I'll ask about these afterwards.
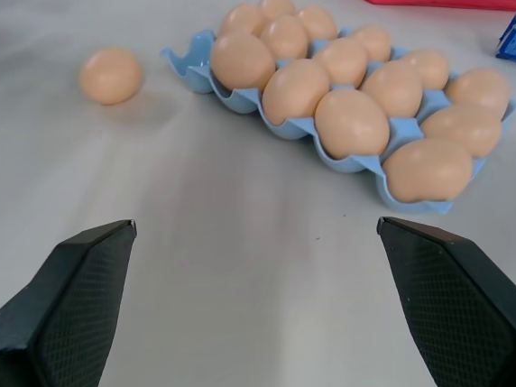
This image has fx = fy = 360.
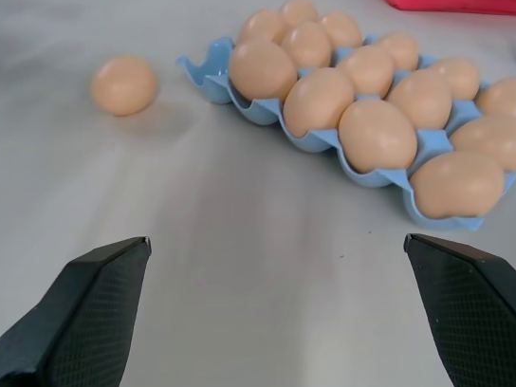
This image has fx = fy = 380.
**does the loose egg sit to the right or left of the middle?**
Left.

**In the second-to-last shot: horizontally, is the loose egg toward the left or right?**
Left.

